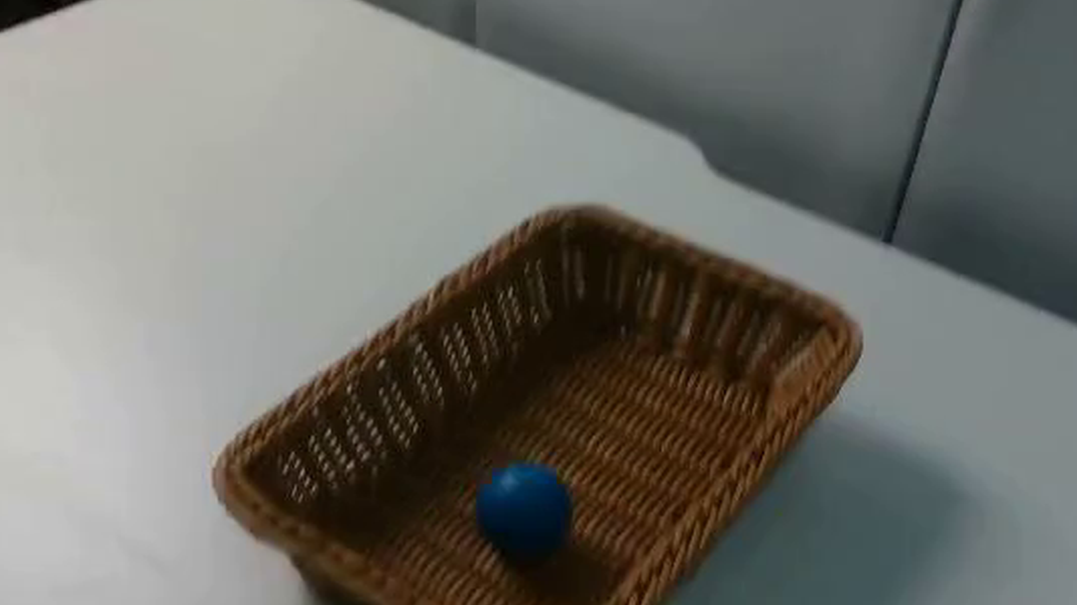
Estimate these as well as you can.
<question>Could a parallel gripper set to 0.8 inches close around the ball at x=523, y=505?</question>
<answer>No.</answer>
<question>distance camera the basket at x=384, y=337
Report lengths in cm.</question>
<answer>About 58.9 centimetres.</answer>
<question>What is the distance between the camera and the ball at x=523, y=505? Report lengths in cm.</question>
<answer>I'd say 53.8 centimetres.</answer>
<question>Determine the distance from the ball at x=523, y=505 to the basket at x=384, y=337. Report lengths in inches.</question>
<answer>I'd say 4.5 inches.</answer>
